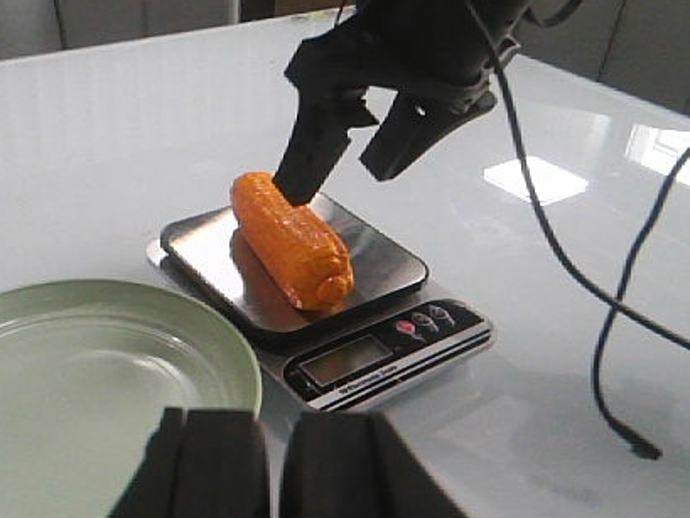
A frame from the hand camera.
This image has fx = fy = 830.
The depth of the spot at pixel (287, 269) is 18.8in.
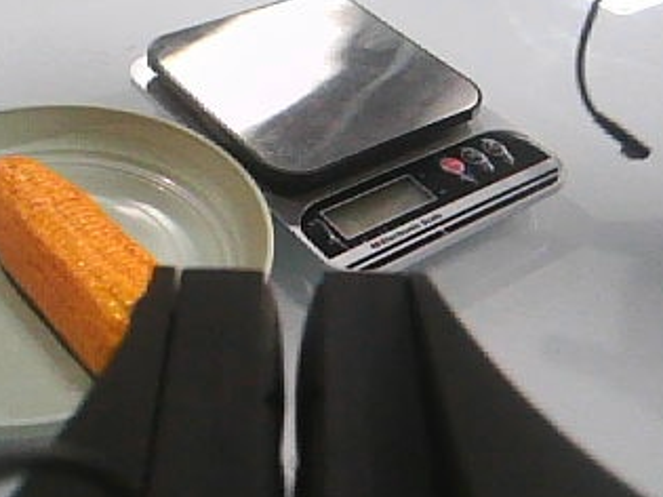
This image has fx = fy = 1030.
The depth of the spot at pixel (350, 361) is 3.9in.
